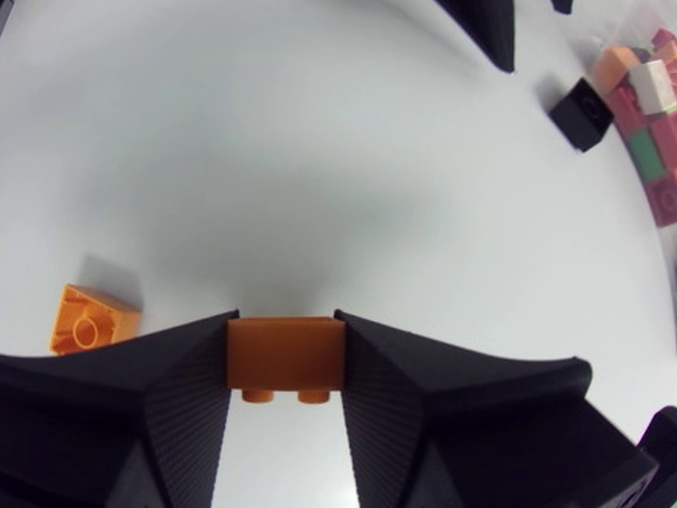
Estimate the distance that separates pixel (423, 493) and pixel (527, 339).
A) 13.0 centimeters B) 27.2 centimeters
A) 13.0 centimeters
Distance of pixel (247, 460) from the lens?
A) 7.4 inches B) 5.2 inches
B) 5.2 inches
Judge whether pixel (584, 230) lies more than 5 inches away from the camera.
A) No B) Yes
B) Yes
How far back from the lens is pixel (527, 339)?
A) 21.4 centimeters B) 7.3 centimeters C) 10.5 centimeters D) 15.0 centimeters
D) 15.0 centimeters
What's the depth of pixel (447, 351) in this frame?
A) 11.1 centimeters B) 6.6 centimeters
B) 6.6 centimeters
